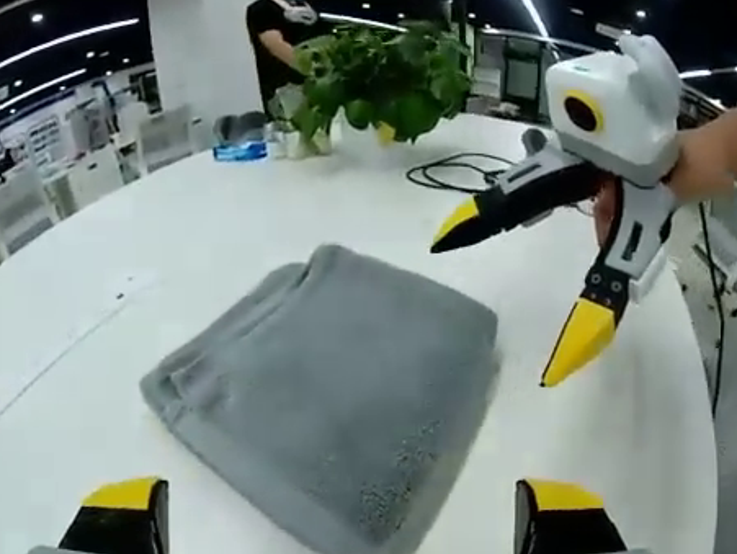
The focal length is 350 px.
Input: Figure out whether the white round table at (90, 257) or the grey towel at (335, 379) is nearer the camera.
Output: The grey towel
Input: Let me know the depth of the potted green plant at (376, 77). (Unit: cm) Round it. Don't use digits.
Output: Fifty-four centimetres
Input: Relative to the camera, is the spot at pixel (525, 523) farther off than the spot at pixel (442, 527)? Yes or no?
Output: No
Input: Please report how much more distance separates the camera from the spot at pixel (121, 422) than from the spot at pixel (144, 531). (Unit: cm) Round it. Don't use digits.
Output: Thirteen centimetres
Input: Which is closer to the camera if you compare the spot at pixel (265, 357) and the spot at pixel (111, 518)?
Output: The spot at pixel (111, 518)
